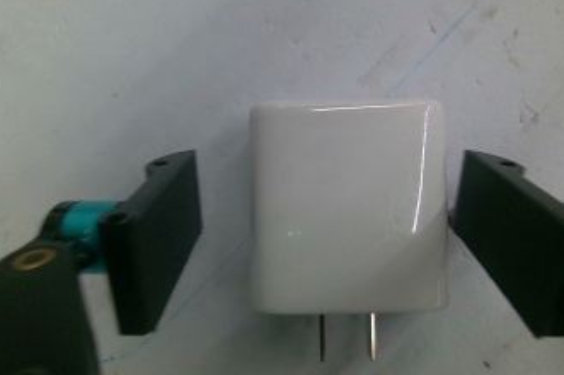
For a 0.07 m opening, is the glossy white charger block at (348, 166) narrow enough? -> Yes
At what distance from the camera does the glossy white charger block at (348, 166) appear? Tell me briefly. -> The glossy white charger block at (348, 166) lies at roughly 8.8 cm from the camera.
